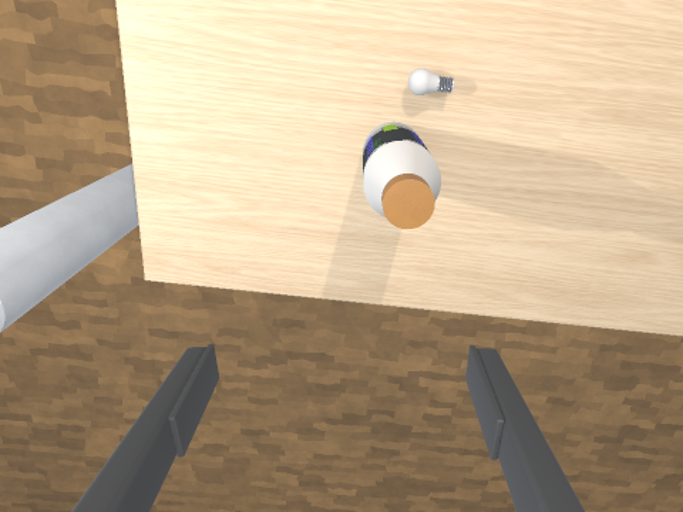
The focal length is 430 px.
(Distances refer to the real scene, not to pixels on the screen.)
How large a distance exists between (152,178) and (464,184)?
279 mm

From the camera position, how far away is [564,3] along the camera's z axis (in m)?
0.322

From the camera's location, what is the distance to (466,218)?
1.306 ft

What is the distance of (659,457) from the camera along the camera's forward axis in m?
1.551

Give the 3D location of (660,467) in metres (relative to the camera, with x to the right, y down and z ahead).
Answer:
(1.187, 0.786, 1.572)

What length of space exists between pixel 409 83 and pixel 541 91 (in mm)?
111

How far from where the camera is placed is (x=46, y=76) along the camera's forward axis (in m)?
1.083

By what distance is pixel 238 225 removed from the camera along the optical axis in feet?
1.347

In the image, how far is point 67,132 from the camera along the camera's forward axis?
3.739ft

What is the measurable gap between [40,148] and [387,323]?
3.495 ft

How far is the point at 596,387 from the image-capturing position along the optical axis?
1.425 m

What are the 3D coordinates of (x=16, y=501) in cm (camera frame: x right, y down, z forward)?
(-128.9, 97.5, 177.3)

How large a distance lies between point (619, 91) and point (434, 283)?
0.226m

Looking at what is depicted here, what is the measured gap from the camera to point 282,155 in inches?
15.00
